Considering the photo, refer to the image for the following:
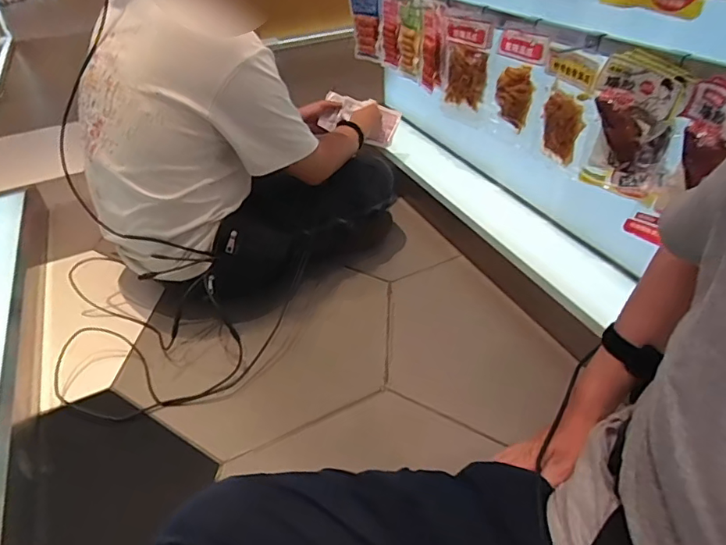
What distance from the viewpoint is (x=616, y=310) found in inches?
38.02

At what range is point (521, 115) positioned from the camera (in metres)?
1.080

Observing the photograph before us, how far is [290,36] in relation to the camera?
265.3 cm

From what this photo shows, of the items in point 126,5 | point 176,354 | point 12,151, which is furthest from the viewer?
point 12,151

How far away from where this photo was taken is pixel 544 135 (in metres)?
1.003

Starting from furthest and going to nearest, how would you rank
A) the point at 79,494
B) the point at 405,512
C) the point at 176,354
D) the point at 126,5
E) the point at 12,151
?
1. the point at 12,151
2. the point at 176,354
3. the point at 126,5
4. the point at 79,494
5. the point at 405,512

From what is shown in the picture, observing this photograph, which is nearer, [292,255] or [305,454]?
[305,454]

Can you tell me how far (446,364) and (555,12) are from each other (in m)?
0.706

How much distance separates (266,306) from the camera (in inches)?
40.25

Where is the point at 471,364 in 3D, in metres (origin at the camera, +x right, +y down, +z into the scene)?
(0.204, 0.173, 0.937)

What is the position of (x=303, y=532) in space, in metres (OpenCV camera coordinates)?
(-0.056, 0.245, 0.468)

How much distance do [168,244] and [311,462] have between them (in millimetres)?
481

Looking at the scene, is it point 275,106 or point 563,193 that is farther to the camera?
point 563,193

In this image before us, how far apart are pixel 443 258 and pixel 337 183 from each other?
0.312 m

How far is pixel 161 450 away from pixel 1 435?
281 millimetres

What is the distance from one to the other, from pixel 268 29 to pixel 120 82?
1986 millimetres

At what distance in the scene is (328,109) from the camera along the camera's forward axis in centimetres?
133.5

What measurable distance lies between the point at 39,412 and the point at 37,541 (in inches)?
9.83

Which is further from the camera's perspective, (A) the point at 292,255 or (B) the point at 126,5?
(A) the point at 292,255

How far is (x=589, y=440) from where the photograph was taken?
0.499m

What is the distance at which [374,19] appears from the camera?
4.956ft

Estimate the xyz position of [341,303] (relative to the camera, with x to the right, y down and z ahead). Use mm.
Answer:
(-45, 65, 1052)

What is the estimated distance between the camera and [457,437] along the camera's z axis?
827 millimetres
